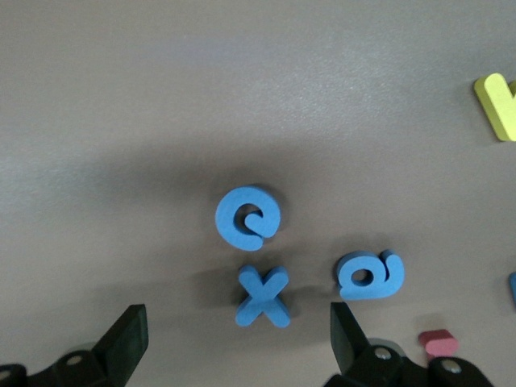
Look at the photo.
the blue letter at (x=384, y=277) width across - 34 millimeters.
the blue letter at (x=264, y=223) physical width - 32 millimeters.
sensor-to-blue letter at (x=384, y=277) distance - 158 millimeters.
